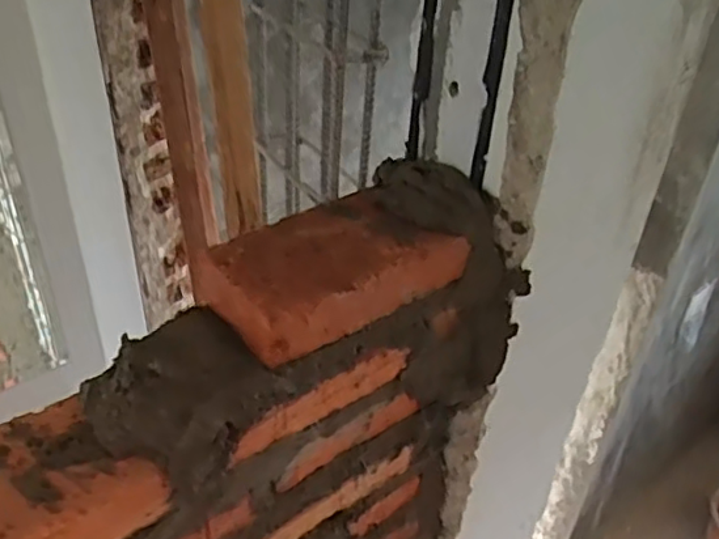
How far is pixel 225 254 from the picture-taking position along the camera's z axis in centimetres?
51.7

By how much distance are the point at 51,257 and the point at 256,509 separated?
1223 millimetres

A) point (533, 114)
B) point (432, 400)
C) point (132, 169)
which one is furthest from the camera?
point (132, 169)

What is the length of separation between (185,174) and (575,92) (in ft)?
2.484

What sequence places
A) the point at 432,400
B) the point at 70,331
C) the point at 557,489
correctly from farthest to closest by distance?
the point at 557,489 > the point at 70,331 > the point at 432,400

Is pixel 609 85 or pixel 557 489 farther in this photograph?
pixel 557 489

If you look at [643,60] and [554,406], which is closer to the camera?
[643,60]

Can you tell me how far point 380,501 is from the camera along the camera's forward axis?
0.704 metres

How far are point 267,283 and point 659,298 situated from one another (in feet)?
4.406

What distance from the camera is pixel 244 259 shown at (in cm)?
51.6

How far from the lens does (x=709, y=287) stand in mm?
1792

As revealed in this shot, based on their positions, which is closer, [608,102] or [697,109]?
[608,102]

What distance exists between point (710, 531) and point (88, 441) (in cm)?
235.0

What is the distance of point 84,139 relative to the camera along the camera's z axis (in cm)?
148.3

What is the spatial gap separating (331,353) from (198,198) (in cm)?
78.9

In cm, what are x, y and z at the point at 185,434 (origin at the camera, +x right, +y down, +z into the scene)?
(-10.9, 10.4, 45.8)

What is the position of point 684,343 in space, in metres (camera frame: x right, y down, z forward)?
(0.793, 0.181, 1.839)

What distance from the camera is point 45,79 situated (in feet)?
4.524

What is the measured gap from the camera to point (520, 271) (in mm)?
597

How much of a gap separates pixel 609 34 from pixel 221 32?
22.90 inches

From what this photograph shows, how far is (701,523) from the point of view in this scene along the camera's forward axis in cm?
232.0

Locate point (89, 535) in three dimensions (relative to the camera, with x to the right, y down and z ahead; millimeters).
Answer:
(-168, 166, 452)

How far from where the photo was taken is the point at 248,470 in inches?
20.85
